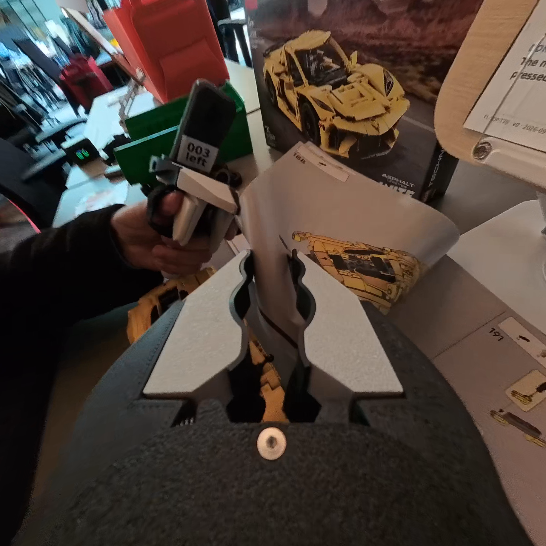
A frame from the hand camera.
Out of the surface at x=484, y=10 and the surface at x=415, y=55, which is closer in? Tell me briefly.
Going with the surface at x=484, y=10.
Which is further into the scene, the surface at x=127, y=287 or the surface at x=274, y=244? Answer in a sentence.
The surface at x=127, y=287 is further away.
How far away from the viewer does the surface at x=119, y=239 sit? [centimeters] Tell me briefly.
Close to 26.9 cm.
